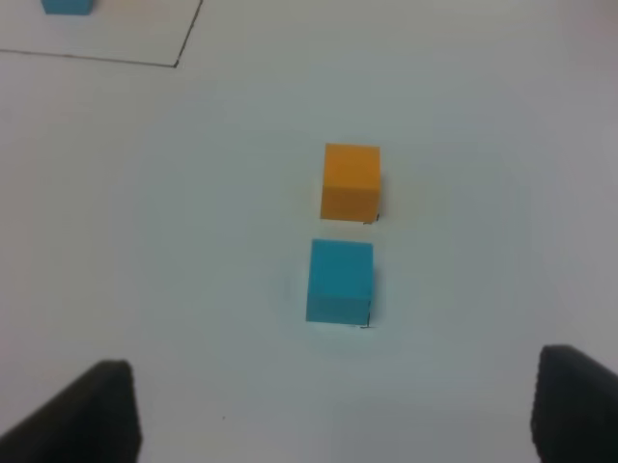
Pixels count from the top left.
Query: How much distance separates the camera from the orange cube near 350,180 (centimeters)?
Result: ~41.1 cm
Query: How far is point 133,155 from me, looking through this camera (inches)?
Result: ~18.5 in
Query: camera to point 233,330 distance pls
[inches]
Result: ~15.3 in
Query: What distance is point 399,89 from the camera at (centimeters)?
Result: ~52.3 cm
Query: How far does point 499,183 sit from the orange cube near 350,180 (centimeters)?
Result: ~13.5 cm
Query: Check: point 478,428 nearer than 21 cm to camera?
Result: No
